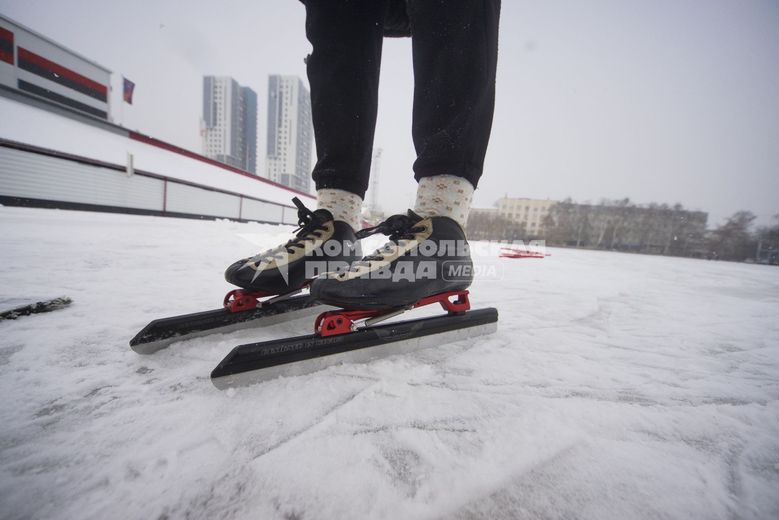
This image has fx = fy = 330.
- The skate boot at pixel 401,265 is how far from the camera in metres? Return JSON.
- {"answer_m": 0.467}
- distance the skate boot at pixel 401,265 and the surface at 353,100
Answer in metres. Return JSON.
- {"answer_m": 0.348}
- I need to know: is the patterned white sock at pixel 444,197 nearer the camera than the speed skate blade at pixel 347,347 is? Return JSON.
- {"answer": false}
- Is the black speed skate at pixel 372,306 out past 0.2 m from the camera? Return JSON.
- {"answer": true}
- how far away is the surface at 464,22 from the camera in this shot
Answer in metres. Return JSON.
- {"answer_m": 0.460}
